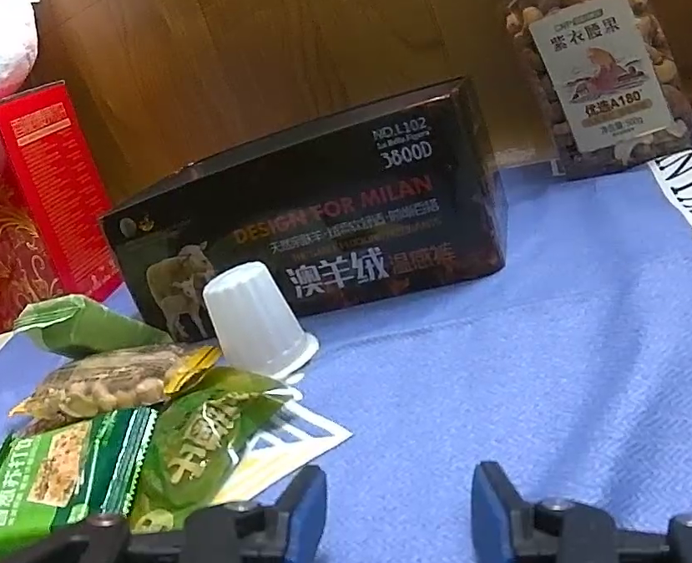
Using depth, how far is point column 464, row 31 from point column 94, row 434? Answer in centimeters. Roughly is fine. 39 cm
How much distance separates the camera from point column 122, row 368? Answer in centimeters. Roughly is fine. 28 cm
Point column 464, row 31 — depth? Answer in centimeters. Roughly is fine. 45 cm
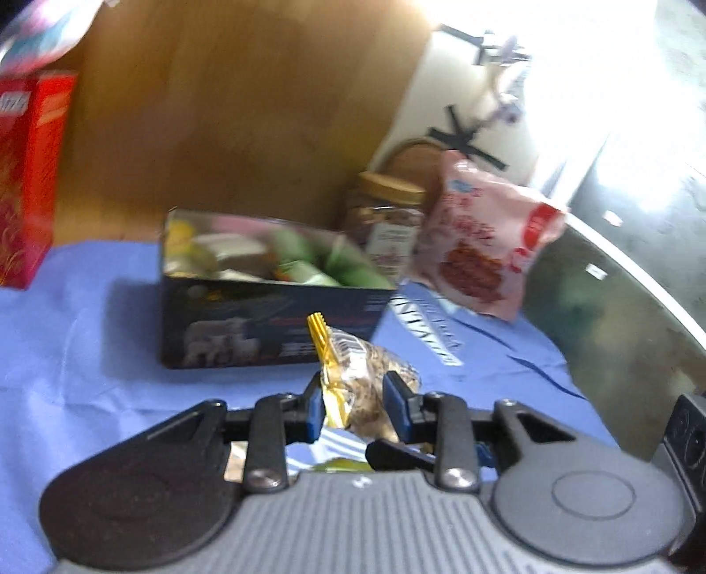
Using depth, how far is point column 288, row 153 from point column 317, row 276? Answer in centimeters. Roughly is fine. 18 cm
How much distance separates the camera from point column 282, row 222? Answer in centimeters. Roughly is fine. 35 cm
Point column 317, row 276 — depth? Answer in centimeters. Roughly is fine. 35 cm
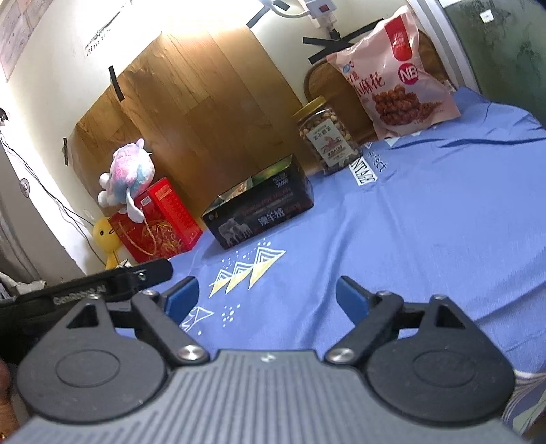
Using depth, how far is point column 279, row 234 from point column 414, row 252? Answer in centimeters. Roughly is fine. 23 cm
How much distance separates the camera from point column 279, row 234? Answer in centimeters. Roughly is fine. 42 cm
Point column 327, row 120 — depth? Answer in centimeters. Roughly is fine. 49 cm
